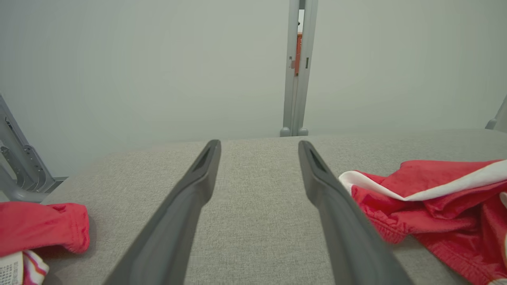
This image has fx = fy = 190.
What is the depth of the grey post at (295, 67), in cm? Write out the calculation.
Real span ≈ 7.9 cm
Opposite edges: (286, 67), (309, 69)
Span in the image = sqrt((309 - 286)^2 + (69 - 67)^2) = 23 px
Distance from the camera = focal length * real span / span in the image = 190 * 7.9 / 23 = 65.3 cm
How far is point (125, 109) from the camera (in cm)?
66.9
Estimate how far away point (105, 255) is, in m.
0.21
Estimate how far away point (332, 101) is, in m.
0.71
